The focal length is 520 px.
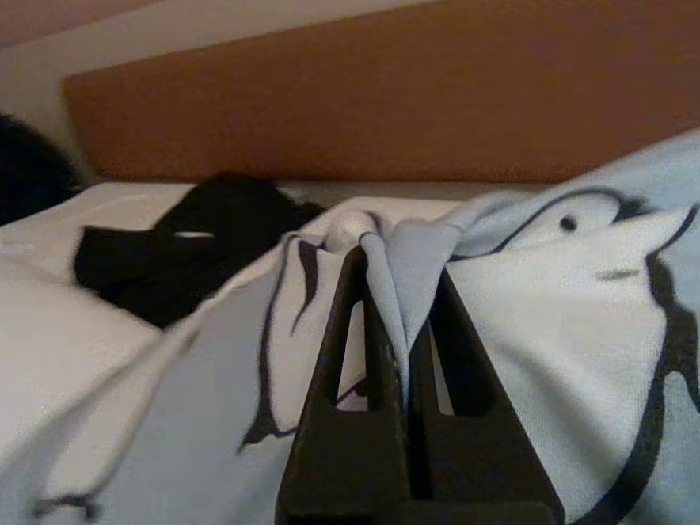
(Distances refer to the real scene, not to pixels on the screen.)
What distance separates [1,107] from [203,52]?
98.2 centimetres

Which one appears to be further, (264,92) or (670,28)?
(264,92)

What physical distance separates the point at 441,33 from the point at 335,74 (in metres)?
0.21

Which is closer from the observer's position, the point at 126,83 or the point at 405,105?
the point at 405,105

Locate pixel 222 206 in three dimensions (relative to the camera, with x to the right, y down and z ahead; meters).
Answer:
(-0.277, -0.122, 1.131)

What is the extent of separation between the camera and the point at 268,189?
3.802 feet

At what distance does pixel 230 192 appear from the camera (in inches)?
46.15

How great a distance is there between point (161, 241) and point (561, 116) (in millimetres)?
758

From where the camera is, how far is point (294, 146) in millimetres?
1053

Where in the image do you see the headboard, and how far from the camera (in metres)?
(452, 95), 0.835 metres

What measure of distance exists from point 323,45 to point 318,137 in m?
0.17

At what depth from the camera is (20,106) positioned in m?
1.56

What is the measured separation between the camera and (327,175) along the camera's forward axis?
1045 mm

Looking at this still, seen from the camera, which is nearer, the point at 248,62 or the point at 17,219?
the point at 248,62

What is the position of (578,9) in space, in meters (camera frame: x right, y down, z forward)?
(0.304, -0.335, 0.697)

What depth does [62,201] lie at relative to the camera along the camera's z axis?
5.056ft

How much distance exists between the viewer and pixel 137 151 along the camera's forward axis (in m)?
1.31

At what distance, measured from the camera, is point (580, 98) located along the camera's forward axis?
2.445 feet
